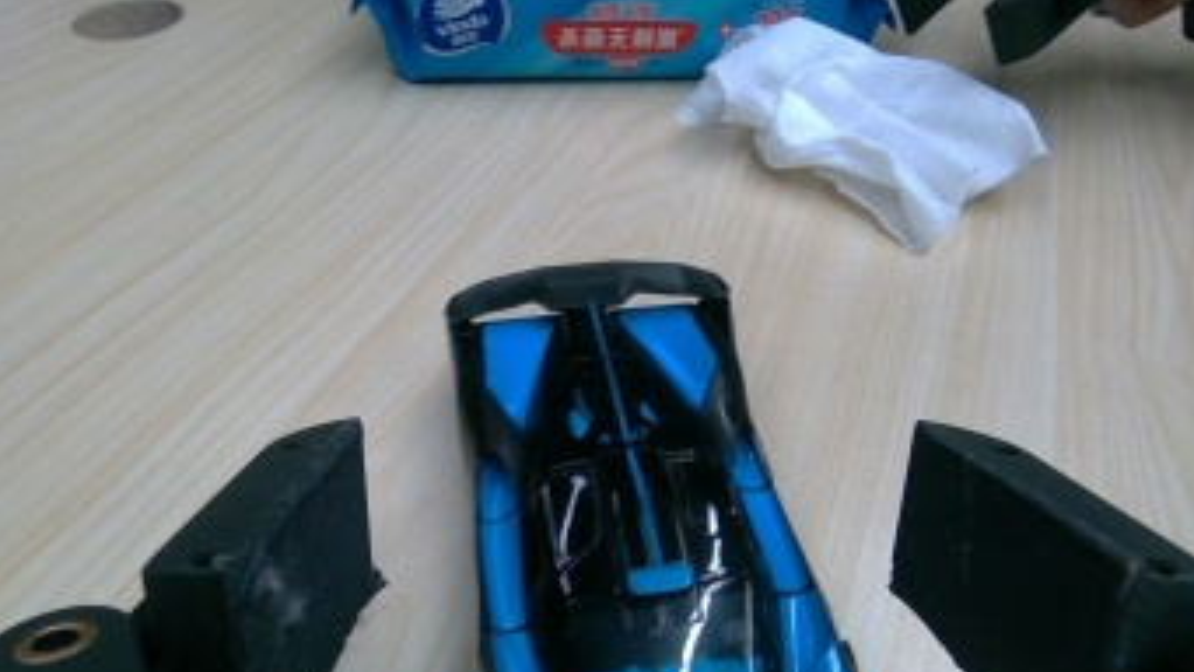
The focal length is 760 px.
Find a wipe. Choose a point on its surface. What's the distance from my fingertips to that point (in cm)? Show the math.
Where the fingertips would meet: pixel (636, 460), depth ≈ 11.2 cm
Wipe: pixel (884, 120), depth ≈ 25.8 cm
Ahead = object depth − fingertip depth = 25.8 − 11.2 = 14.6 cm
Right of the fingertips ≈ 9.9 cm
Down from the fingertips ≈ -10.8 cm
Total distance = √(ahead² + right² + down²) = √(14.6² + 9.9² + (-10.8)²) = 20.7 cm
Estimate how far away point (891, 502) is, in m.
0.184
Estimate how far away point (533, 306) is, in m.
0.186
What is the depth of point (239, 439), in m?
0.193
